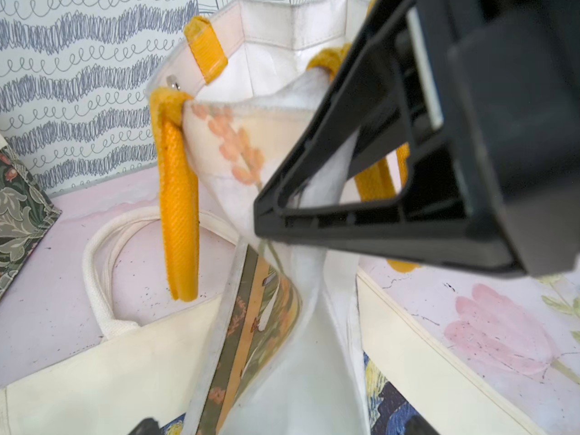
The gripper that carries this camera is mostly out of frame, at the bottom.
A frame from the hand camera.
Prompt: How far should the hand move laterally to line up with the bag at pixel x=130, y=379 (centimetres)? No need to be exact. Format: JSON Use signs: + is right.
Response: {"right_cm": -14}

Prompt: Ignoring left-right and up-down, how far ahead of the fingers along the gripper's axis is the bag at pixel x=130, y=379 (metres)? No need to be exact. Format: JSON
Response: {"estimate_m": 0.14}

